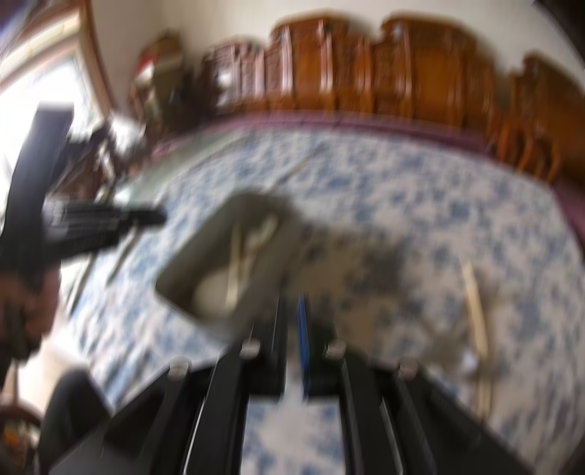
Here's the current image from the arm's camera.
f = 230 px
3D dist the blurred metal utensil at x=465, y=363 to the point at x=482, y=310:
7.3 cm.
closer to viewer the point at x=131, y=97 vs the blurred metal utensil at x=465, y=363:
The blurred metal utensil at x=465, y=363.
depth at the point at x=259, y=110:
140.6 cm.
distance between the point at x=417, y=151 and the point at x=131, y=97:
213.3 cm.
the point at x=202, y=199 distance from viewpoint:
46.4 cm.
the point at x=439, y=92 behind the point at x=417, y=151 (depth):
31.9 cm.
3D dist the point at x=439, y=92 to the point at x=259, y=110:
113.5 cm.
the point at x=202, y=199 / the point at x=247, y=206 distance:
16.4 cm.
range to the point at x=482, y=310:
19.4 cm.
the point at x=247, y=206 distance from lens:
35.8 cm.
